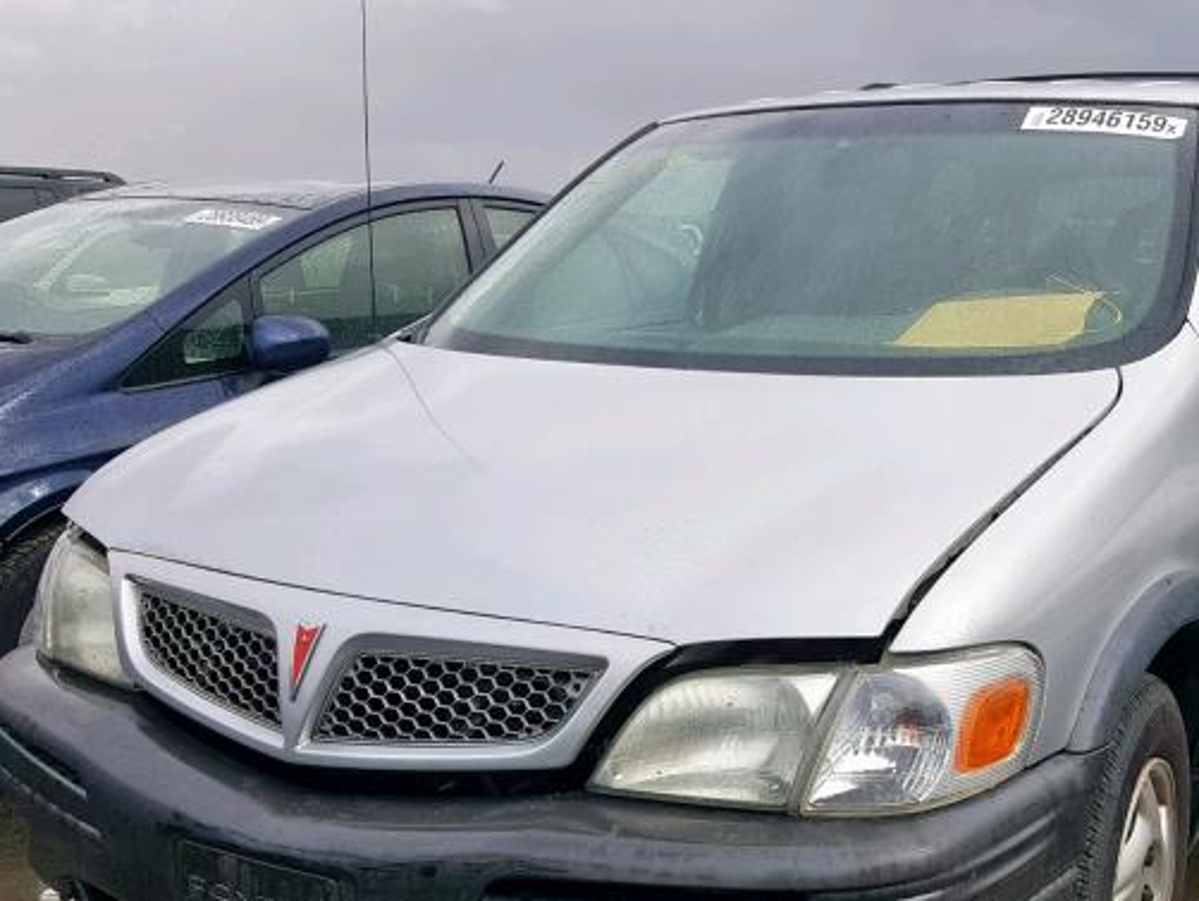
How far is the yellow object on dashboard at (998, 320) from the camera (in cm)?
303.5
